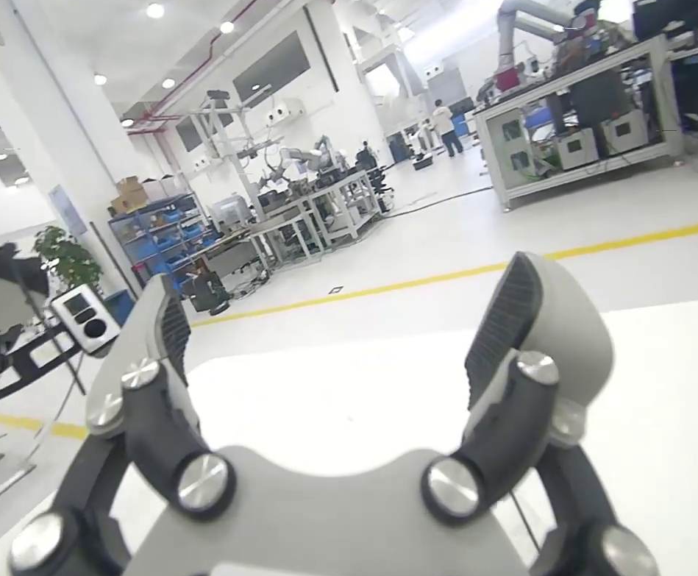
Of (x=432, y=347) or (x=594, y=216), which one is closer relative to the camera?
(x=432, y=347)

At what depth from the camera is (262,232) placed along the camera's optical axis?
13.478ft

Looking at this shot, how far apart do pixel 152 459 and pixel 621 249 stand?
222.7 cm

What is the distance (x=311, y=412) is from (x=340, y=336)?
1651 mm

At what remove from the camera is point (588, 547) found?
0.210 feet

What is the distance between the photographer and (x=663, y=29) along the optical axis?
213.5 cm

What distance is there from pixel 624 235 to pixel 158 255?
4838mm

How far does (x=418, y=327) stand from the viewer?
189.3 cm

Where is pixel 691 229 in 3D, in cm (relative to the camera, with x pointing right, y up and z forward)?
(166.8, 30.1, 168.5)

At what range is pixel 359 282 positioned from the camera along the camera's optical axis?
286.4 cm

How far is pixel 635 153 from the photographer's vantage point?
2.462 m

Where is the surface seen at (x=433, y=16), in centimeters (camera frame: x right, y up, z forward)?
(148.7, 481.8, 537.1)

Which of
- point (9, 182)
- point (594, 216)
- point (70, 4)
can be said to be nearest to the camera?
point (594, 216)

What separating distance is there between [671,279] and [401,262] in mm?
1705

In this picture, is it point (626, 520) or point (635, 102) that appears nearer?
point (626, 520)

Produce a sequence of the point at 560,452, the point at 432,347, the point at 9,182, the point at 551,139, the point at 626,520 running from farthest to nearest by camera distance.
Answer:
the point at 9,182
the point at 551,139
the point at 432,347
the point at 626,520
the point at 560,452

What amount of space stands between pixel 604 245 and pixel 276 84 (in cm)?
608.4

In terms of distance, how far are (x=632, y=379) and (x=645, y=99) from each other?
10.222 feet

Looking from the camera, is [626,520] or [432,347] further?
[432,347]

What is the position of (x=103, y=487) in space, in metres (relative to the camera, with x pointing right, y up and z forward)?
(-0.051, -0.040, 0.070)

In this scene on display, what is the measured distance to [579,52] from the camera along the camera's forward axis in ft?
8.496

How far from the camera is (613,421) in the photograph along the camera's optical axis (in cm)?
33.2

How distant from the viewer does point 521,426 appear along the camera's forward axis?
2.66 inches
